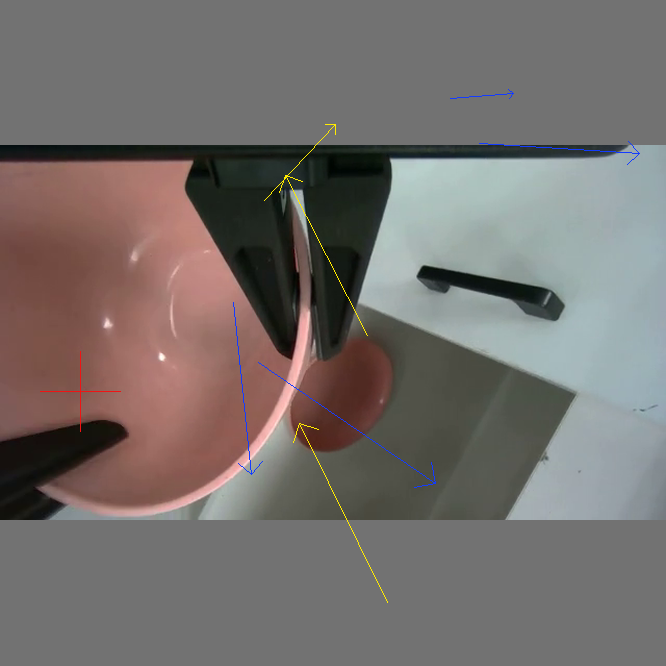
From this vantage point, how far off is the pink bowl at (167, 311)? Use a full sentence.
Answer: The pink bowl at (167, 311) is at a depth of 0.178 m.
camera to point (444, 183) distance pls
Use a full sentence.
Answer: Relative to the camera, point (444, 183) sits at a depth of 0.323 m.
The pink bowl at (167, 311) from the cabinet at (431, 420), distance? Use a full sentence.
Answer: The actual distance between the pink bowl at (167, 311) and the cabinet at (431, 420) is close to 0.423 m.
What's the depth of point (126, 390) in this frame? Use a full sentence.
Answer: From the look of it, point (126, 390) is 0.164 m from the camera.
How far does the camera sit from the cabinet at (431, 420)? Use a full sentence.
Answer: From where the picture was taken, the cabinet at (431, 420) is about 0.501 m away.
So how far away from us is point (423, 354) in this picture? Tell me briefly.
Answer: The scene depth at point (423, 354) is 0.501 m.
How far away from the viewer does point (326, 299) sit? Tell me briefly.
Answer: The range from the camera to point (326, 299) is 0.093 m.
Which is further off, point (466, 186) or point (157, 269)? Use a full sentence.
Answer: From the camera's viewpoint, the farther of point (466, 186) and point (157, 269) is point (466, 186).
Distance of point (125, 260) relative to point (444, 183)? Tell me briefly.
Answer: The straight-line distance between point (444, 183) and point (125, 260) is 0.278 m.
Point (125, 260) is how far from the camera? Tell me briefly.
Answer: The scene depth at point (125, 260) is 0.174 m.
